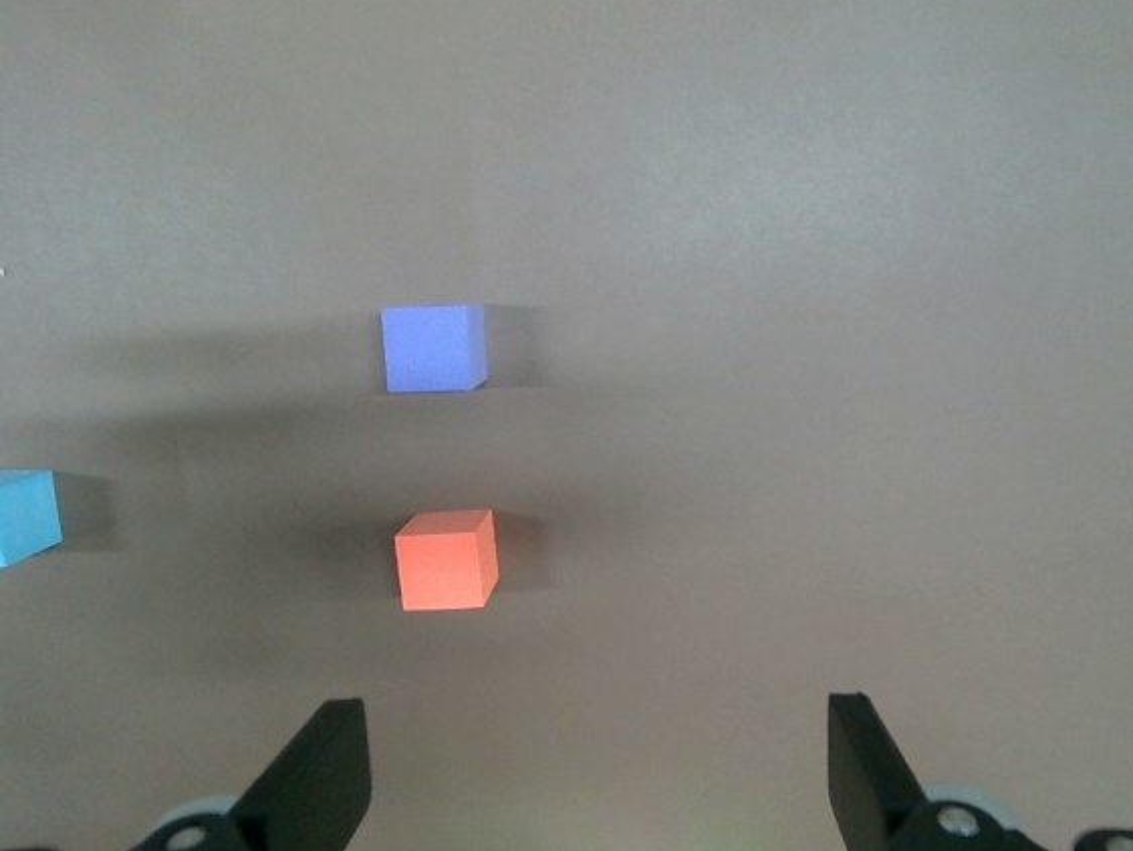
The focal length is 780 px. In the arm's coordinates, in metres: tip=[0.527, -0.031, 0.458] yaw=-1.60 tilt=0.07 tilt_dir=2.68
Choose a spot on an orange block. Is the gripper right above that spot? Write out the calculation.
Orange block: at (448, 557)
Going straight down, the gripper lands at: (648, 394)
Gap right in the image ≈ -0.149 m
Gap up in the image ≈ -0.113 m
Image right, in the arm's axes = (cos(yaw), sin(yaw)) = (cos(-1.60), sin(-1.60)) = (-0.029, -1.000)
Image up, in the arm's axes = (-sin(yaw), cos(yaw)) = (1.000, -0.029)
Move = gap right * image right + gap up * image up = -0.149 * (-0.029, -1.000) + (-0.113) * (1.000, -0.029) = (-0.109, 0.152) m
Target = tip + move = (0.527, -0.031) + (-0.109, 0.152) = (0.418, 0.121) m
Distance to move = sqrt((-0.109)^2 + 0.152^2) = 0.187 m
Lined up (within 0.02 m)? 0.187 >= 0.02, so no
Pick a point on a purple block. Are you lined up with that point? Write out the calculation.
Purple block: at (434, 347)
Going straight down, the gripper lands at: (648, 394)
Gap right in the image ≈ -0.149 m
Gap up in the image ≈ 0.043 m
Image right, in the arm's axes = (cos(yaw), sin(yaw)) = (cos(-1.60), sin(-1.60)) = (-0.029, -1.000)
Image up, in the arm's axes = (-sin(yaw), cos(yaw)) = (1.000, -0.029)
Move = gap right * image right + gap up * image up = -0.149 * (-0.029, -1.000) + 0.043 * (1.000, -0.029) = (0.047, 0.148) m
Target = tip + move = (0.527, -0.031) + (0.047, 0.148) = (0.574, 0.117) m
Distance to move = sqrt(0.047^2 + 0.148^2) = 0.155 m
Lined up (within 0.02 m)? 0.155 >= 0.02, so no
